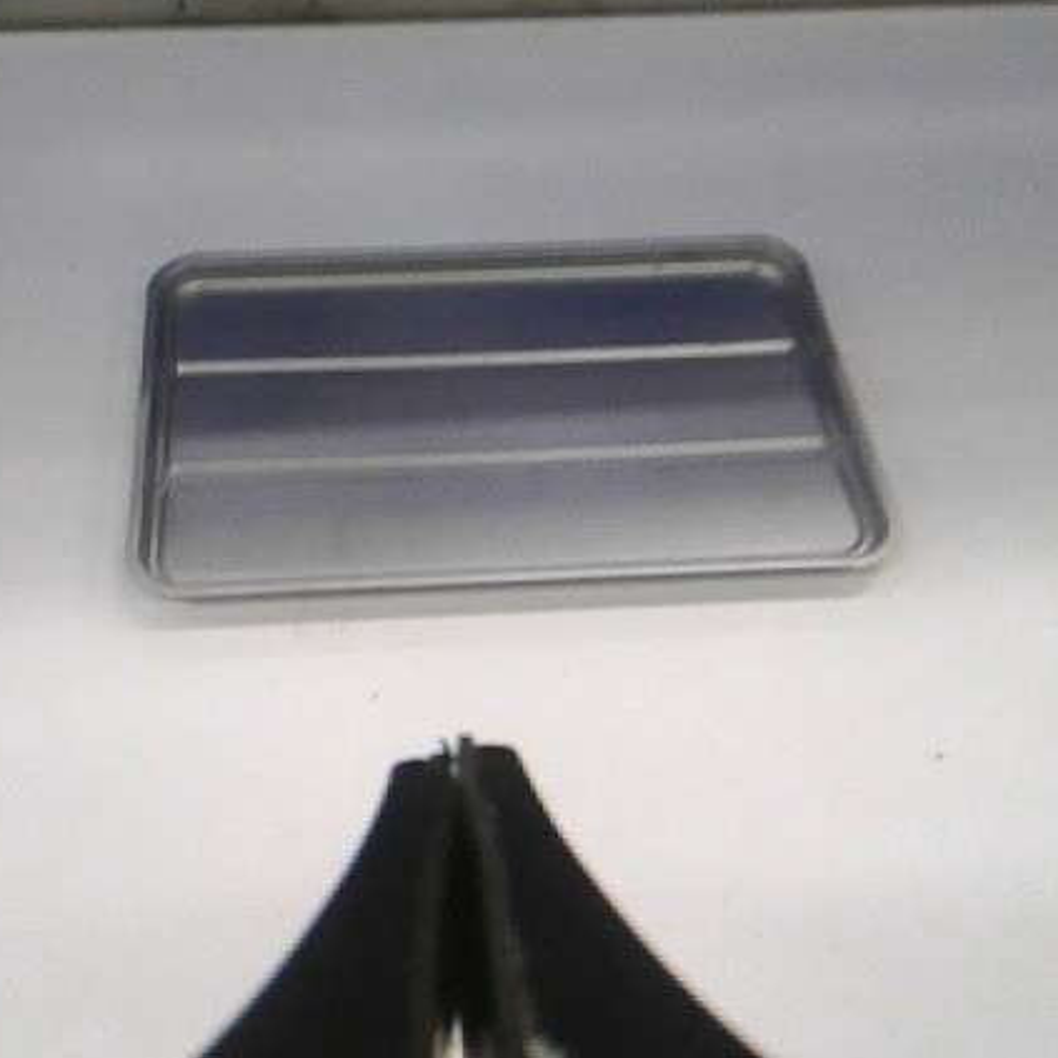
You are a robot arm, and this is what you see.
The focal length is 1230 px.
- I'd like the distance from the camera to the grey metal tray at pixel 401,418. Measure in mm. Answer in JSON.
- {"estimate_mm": 409}
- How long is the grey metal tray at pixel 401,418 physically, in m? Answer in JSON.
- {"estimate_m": 0.234}
